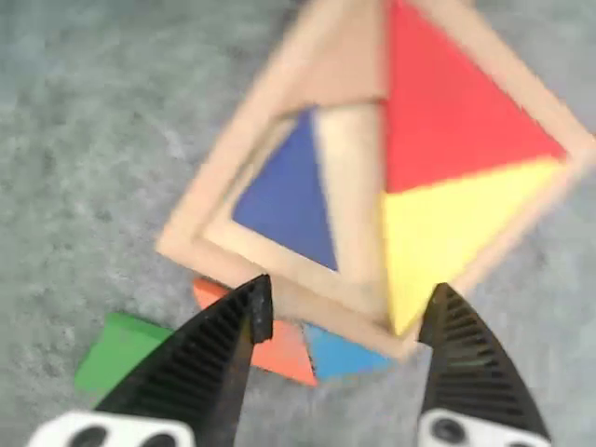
Q1. Is pixel (x=58, y=117) out past 30cm from the camera? Return a boolean.
A1. false

Q2. Estimate how far from the lens the yellow triangle at (x=438, y=229) is. Measure in centimeters. A rough figure will do.
A2. 17cm

Q3. Find the distance between the dark blue triangle at (x=290, y=199) and the camera. Measure in centimeters. A rough figure will do.
A3. 15cm

Q4. What's the range from the camera to the tray at (x=191, y=233)? Measure in centimeters. A rough figure will do.
A4. 15cm

Q5. How much farther off is pixel (x=415, y=173) than pixel (x=17, y=35)? Measure in centimeters. A rough figure will do.
A5. 3cm

Q6. is pixel (x=518, y=428) closer than 11cm to the camera
Return a boolean.
A6. true

Q7. How much depth separates the red triangle at (x=447, y=111) from pixel (x=564, y=203)? Measure in centimeters. A rough figure will do.
A7. 4cm

